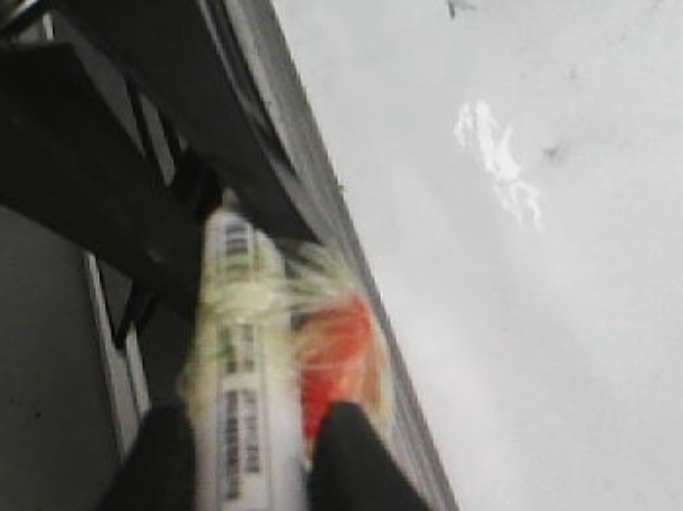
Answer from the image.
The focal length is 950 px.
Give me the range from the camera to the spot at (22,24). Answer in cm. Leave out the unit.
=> 14.9
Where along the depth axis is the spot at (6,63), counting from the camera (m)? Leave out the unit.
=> 0.149
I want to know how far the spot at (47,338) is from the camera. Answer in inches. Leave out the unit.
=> 47.5
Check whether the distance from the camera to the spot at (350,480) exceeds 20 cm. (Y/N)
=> N.
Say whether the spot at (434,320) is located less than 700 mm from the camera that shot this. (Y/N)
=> Y.
